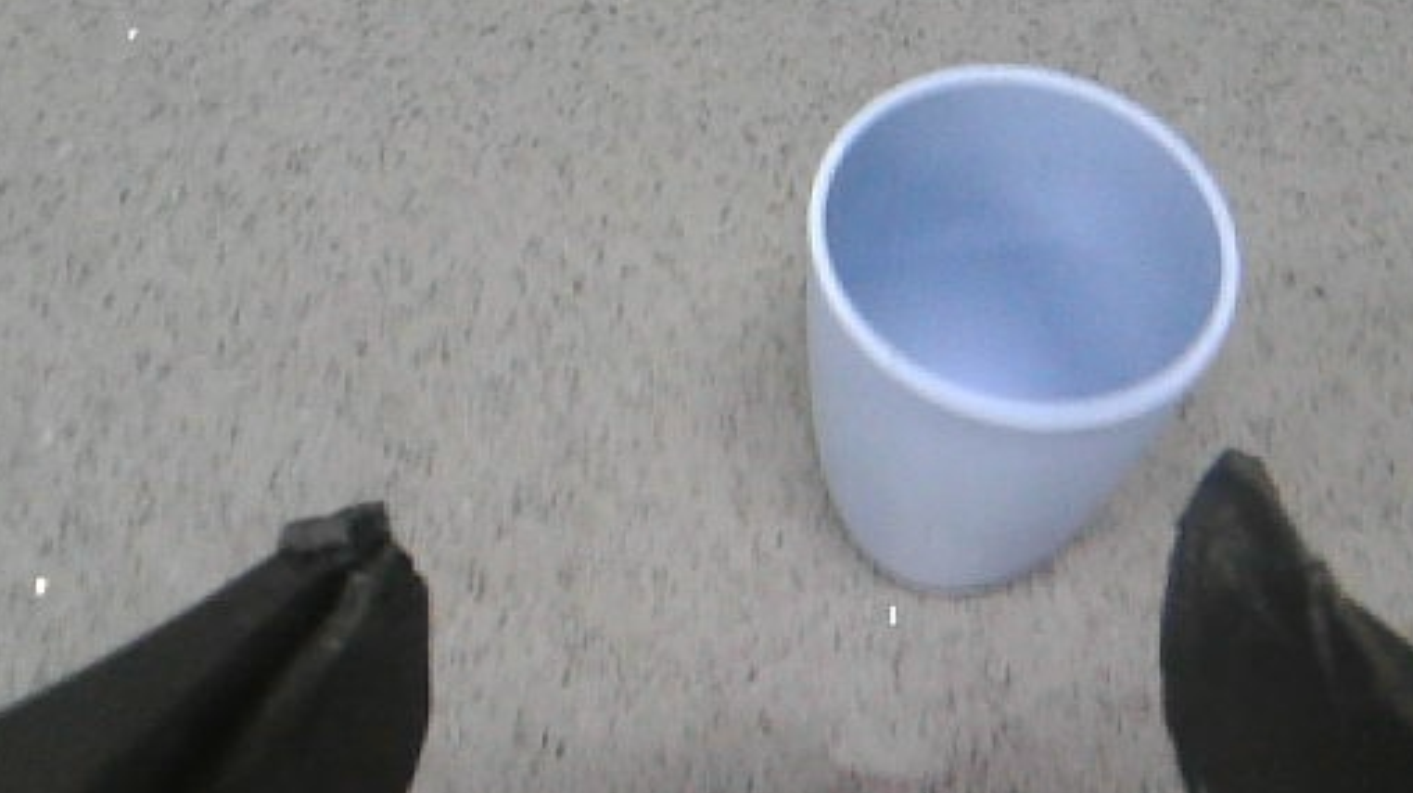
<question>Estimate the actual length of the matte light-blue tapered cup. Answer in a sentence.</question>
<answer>It's 0.107 meters long.</answer>
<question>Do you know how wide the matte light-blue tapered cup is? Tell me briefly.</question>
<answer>Looks like 0.074 meters.</answer>
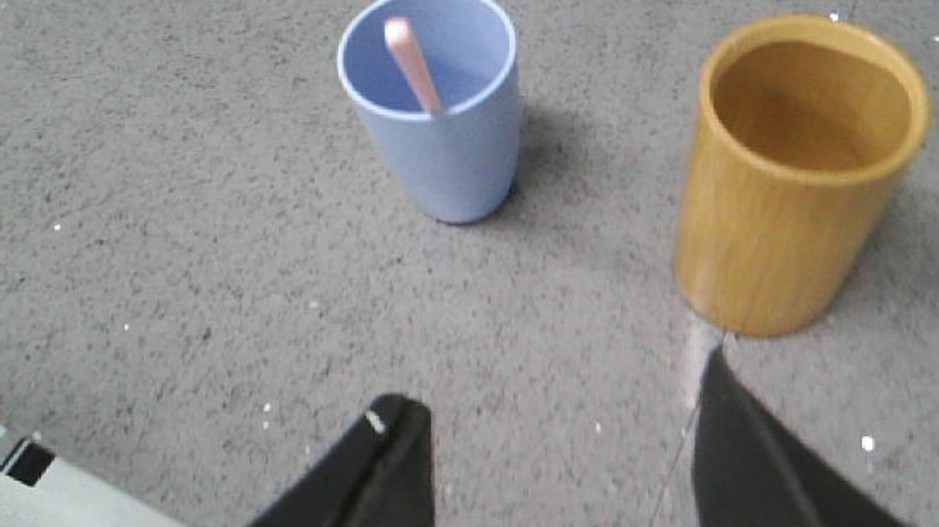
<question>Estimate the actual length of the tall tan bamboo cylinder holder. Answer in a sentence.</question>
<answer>It's 0.146 meters long.</answer>
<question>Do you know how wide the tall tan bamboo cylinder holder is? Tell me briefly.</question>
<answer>Looks like 0.079 meters.</answer>
